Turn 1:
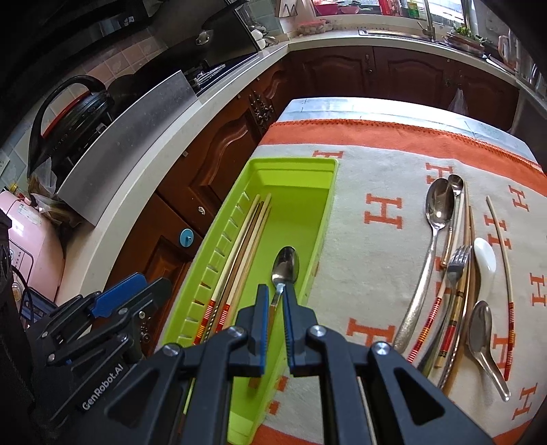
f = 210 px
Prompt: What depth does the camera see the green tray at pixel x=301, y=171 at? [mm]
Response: ~251 mm

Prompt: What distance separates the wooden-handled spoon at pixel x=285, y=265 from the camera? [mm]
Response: ~205 mm

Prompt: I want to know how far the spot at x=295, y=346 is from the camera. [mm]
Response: ~73 mm

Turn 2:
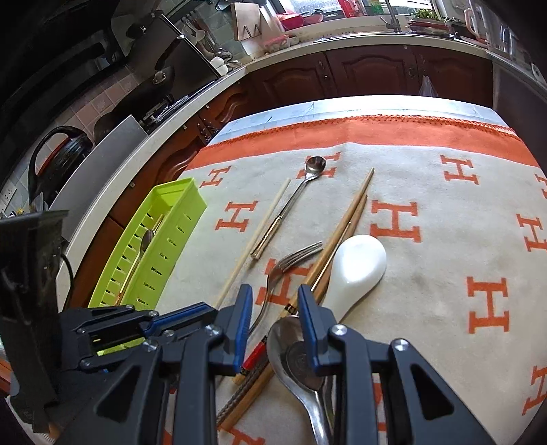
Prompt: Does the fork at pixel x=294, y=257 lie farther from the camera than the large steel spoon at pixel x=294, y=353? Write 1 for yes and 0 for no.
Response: 1

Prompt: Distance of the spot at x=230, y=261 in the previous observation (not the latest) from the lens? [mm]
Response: ~240 mm

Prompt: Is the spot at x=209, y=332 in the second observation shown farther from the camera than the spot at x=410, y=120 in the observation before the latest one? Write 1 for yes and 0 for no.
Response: 0

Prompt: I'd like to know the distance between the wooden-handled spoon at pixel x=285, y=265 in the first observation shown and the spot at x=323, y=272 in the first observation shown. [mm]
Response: ~40 mm

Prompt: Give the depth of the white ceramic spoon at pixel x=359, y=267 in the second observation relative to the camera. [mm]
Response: ~136 mm

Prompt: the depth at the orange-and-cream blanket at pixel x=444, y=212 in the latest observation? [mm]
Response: ~142 mm

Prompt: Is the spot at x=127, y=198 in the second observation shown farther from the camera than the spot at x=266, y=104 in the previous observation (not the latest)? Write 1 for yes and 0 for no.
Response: 0

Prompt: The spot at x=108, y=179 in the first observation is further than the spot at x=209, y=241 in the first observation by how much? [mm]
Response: ~33 mm

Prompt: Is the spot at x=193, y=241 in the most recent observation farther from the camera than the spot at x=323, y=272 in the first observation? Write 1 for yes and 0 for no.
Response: 1

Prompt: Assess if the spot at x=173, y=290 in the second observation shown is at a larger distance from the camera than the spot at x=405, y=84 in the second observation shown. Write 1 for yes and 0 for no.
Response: 0

